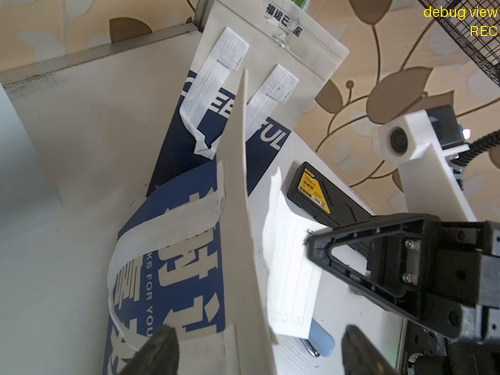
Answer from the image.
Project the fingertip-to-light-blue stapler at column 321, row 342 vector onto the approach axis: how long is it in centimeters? 16.9 cm
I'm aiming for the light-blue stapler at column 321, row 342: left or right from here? right
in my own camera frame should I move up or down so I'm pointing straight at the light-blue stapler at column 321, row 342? down
